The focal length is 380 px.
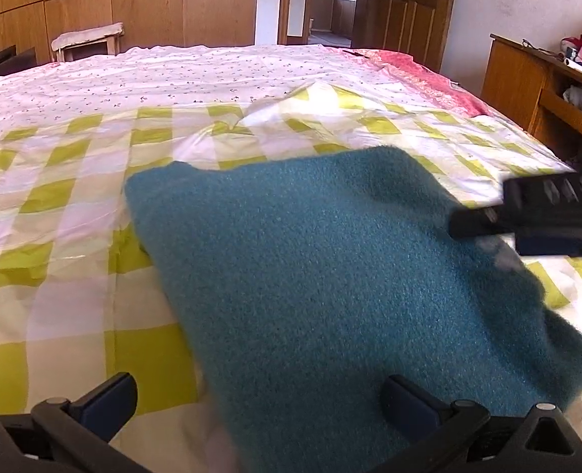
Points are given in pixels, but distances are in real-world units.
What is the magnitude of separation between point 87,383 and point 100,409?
108 millimetres

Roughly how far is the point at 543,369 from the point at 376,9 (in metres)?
3.301

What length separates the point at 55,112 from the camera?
560mm

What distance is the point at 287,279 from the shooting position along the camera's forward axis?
0.591 feet

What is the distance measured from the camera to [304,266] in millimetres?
187

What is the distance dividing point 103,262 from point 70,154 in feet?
0.765

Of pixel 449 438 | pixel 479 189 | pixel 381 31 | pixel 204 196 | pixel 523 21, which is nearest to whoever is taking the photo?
pixel 449 438

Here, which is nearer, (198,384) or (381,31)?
(198,384)

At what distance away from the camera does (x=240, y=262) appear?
0.190 meters

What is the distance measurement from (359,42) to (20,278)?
380.7cm

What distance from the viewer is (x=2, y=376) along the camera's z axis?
170mm

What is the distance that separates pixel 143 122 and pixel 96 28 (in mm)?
1662

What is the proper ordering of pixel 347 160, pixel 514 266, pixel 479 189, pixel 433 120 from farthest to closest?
pixel 433 120, pixel 479 189, pixel 347 160, pixel 514 266

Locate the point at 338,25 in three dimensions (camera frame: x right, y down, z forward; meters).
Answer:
(0.771, -3.215, 5.015)

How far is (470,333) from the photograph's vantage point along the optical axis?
161 mm

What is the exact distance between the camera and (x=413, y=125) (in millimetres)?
564

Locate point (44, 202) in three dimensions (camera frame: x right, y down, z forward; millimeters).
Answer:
(-243, -42, 316)

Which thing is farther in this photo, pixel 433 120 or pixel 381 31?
pixel 381 31

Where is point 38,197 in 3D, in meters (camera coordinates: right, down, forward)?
(-0.256, -0.049, 0.322)

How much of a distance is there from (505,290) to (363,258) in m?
0.080

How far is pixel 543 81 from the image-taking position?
1075mm

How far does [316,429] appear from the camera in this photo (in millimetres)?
130

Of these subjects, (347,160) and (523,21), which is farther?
(523,21)
